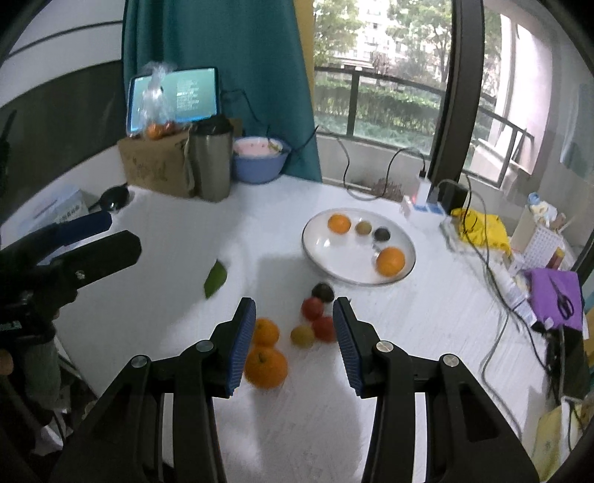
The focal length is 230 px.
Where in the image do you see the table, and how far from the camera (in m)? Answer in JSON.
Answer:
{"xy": [186, 242], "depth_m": 0.351}

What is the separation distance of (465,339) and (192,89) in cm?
74.2

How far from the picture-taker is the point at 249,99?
530 millimetres

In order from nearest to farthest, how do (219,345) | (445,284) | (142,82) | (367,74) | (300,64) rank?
(219,345) → (445,284) → (300,64) → (142,82) → (367,74)

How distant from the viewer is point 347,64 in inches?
54.48

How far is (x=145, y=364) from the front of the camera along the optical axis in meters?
0.062

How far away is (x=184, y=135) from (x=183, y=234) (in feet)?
0.732

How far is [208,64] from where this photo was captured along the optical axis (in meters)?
0.441

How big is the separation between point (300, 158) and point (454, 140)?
1.258 feet

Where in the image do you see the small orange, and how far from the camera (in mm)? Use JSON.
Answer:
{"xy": [266, 331], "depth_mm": 214}

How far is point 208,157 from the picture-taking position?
376mm

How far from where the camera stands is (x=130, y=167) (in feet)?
1.505

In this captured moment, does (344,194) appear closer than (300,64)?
No

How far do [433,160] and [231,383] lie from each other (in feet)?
2.036

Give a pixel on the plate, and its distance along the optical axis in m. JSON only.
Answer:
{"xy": [327, 256], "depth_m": 0.339}

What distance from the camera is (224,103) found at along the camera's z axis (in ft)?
1.723

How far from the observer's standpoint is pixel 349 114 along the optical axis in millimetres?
1675

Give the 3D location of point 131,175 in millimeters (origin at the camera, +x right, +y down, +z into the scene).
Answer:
(-428, -178, 476)

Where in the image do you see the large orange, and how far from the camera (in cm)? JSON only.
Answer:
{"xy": [266, 366], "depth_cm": 18.5}

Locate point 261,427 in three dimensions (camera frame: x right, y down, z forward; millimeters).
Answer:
(-31, 172, 161)

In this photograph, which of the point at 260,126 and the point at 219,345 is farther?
the point at 260,126
